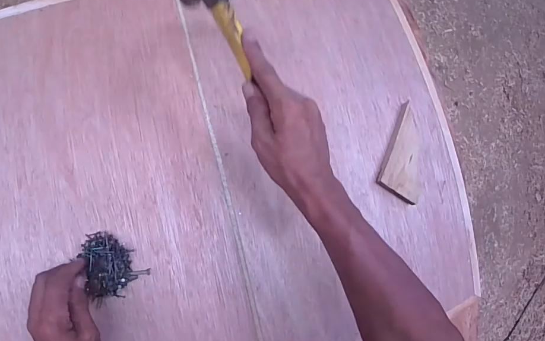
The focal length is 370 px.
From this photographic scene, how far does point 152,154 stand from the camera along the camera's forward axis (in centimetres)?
47.9

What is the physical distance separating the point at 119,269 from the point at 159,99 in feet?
0.791

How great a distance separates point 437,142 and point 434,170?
50mm

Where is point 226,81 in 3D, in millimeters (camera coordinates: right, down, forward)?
(-66, -132, 526)

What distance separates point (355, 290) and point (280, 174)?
0.146m

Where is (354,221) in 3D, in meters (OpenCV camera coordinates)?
(0.087, 0.053, 0.371)

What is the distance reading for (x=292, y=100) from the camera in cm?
37.0

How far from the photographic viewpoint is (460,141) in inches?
33.86

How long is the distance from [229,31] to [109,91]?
0.211 metres

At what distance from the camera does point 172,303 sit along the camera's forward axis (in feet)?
1.495

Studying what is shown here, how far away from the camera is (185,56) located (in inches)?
20.28

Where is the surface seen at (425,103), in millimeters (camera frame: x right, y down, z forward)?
(288, -114, 625)

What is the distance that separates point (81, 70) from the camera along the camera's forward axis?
46.5 centimetres

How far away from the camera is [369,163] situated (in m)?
0.567

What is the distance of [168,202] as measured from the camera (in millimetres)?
474

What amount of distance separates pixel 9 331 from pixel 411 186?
2.112 ft

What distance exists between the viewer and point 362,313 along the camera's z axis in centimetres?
35.8
